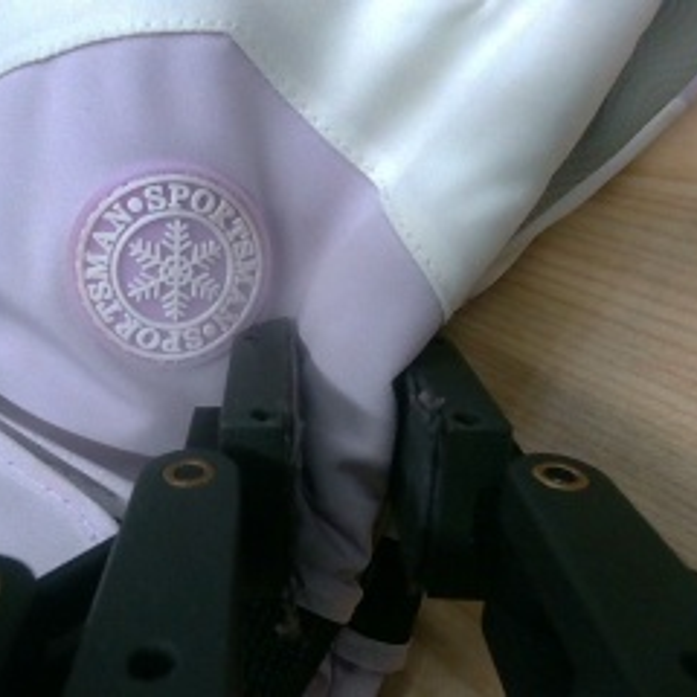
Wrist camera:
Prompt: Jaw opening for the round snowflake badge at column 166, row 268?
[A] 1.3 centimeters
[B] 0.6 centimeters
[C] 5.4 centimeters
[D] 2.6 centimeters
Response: [D]

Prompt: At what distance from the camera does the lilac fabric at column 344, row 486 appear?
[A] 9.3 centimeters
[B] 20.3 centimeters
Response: [A]

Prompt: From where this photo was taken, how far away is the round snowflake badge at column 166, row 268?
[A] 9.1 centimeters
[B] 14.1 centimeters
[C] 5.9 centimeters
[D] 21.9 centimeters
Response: [A]

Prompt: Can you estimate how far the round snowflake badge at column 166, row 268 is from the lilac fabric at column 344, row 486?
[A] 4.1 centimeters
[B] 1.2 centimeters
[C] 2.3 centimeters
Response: [A]

